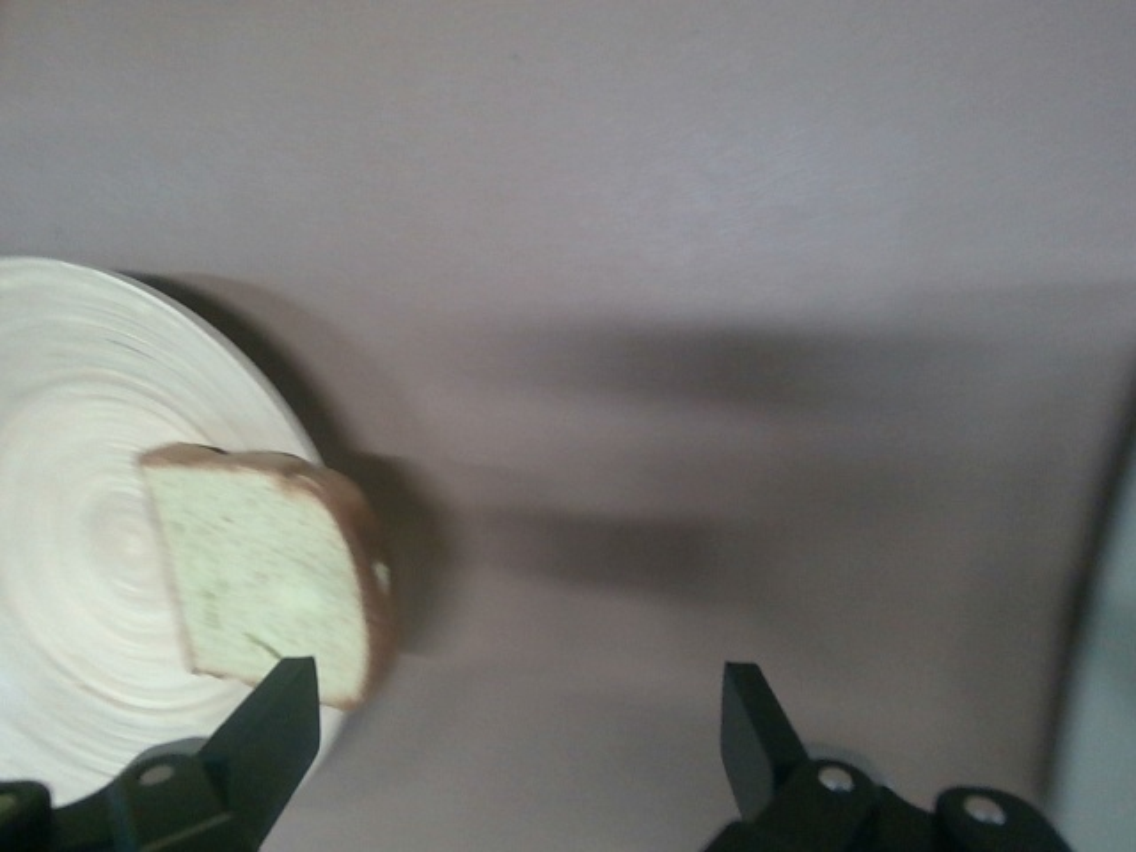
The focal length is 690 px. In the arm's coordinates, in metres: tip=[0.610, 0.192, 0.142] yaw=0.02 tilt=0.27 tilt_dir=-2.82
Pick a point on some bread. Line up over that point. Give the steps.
Bread: at (270, 533)
Where the gripper would land: (628, 503)
Gap right in the picture ~ -0.134 m
Gap up in the picture ~ -0.002 m
Picture right, in the arm's axes = (cos(yaw), sin(yaw)) = (cos(0.02), sin(0.02)) = (1.000, 0.020)
Picture up, in the arm's axes = (-sin(yaw), cos(yaw)) = (-0.020, 1.000)
Move = gap right * picture right + gap up * picture up = -0.134 * (1.000, 0.020) + (-0.002) * (-0.020, 1.000) = (-0.134, -0.005) m
New position = tip + move = (0.610, 0.192) + (-0.134, -0.005) = (0.476, 0.187) m
Distance to move = sqrt((-0.134)**2 + (-0.005)**2) = 0.134 m
Lined up before the move (within 0.02 m)? 0.134 >= 0.02, so no
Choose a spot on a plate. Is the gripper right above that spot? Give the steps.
Plate: at (112, 373)
Where the gripper would land: (628, 503)
Gap right in the picture ~ -0.246 m
Gap up in the picture ~ 0.056 m
Picture right, in the arm's axes = (cos(yaw), sin(yaw)) = (cos(0.02), sin(0.02)) = (1.000, 0.020)
Picture up, in the arm's axes = (-sin(yaw), cos(yaw)) = (-0.020, 1.000)
Move = gap right * picture right + gap up * picture up = -0.246 * (1.000, 0.020) + 0.056 * (-0.020, 1.000) = (-0.247, 0.051) m
New position = tip + move = (0.610, 0.192) + (-0.247, 0.051) = (0.363, 0.243) m
Distance to move = sqrt((-0.247)**2 + 0.051**2) = 0.252 m
Lined up (within 0.02 m)? 0.252 >= 0.02, so no
